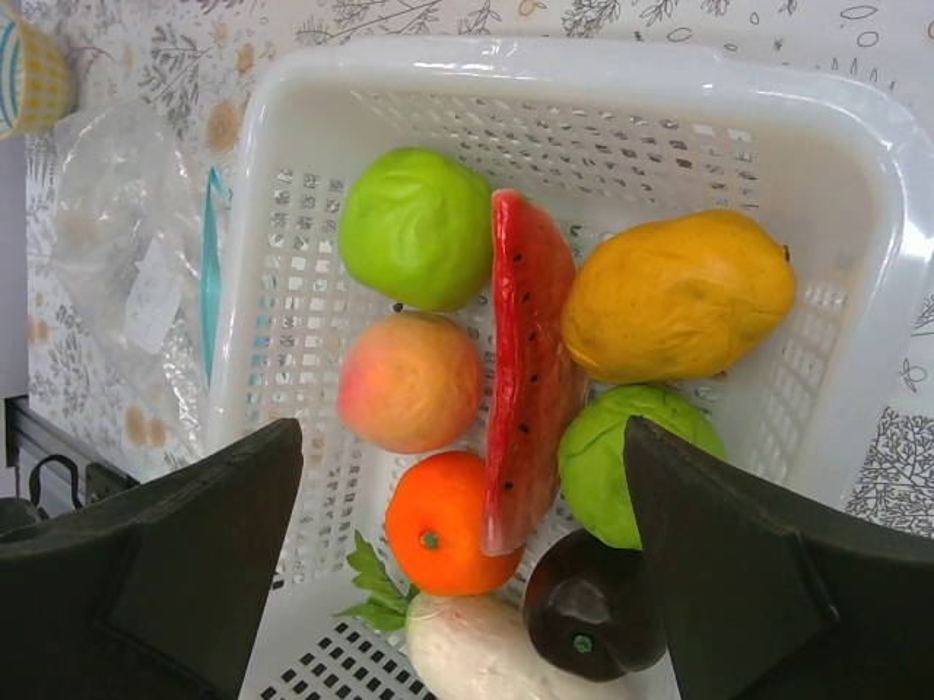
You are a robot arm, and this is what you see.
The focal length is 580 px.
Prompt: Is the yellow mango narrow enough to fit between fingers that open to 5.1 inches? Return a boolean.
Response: true

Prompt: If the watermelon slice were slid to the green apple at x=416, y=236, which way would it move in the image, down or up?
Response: up

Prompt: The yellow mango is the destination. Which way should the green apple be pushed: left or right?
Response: right

